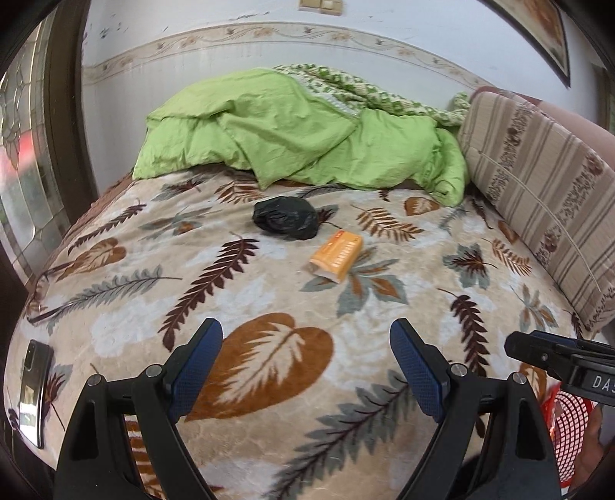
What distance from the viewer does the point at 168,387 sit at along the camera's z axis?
63mm

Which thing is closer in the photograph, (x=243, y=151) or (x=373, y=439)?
(x=373, y=439)

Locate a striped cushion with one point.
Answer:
(538, 192)

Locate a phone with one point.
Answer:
(35, 388)

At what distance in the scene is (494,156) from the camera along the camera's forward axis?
0.51 m

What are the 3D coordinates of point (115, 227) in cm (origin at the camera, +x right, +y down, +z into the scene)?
(-43.2, -6.5, 40.3)

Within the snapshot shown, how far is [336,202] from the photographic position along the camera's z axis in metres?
0.56

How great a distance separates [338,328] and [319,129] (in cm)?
53.4

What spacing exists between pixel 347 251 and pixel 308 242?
81mm

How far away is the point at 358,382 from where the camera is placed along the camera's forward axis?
8.67 inches

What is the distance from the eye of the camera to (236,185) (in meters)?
0.57

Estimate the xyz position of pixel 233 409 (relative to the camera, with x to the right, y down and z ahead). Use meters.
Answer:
(-0.070, 0.145, 0.183)

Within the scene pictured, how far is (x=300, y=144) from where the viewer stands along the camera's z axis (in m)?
0.56

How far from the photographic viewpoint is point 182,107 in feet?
1.76

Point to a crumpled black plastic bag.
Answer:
[286,218]

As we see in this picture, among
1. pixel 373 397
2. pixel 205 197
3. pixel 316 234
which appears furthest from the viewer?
pixel 205 197

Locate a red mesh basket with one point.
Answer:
(569,435)

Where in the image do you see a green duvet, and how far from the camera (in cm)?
(292, 127), 55.2 cm

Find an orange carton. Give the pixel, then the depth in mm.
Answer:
(337,255), 360 mm

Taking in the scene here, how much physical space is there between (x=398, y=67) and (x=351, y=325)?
41.39 inches

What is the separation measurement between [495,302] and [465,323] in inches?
4.16

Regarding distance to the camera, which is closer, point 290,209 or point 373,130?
point 290,209

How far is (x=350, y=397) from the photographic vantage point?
0.674 ft
